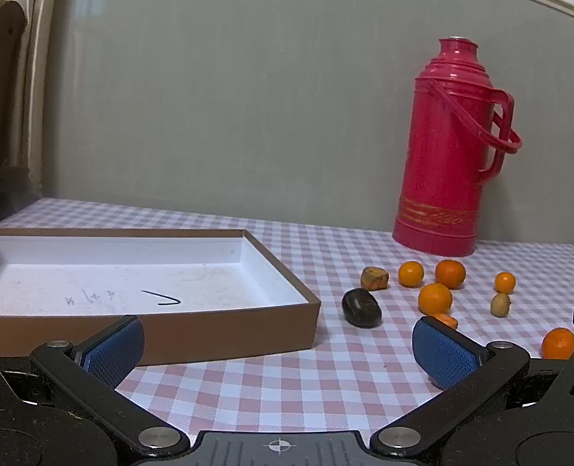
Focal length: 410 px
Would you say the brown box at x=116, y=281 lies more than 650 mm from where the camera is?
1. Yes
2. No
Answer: 2
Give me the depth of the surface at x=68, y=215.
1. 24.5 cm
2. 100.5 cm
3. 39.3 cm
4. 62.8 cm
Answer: 4
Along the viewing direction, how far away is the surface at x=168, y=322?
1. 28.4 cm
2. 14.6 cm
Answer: 1
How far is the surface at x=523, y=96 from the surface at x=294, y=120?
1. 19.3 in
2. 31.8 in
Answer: 1
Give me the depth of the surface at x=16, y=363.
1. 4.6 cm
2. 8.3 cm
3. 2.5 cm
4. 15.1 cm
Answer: 2
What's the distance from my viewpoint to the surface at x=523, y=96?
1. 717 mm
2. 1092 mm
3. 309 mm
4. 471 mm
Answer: 1
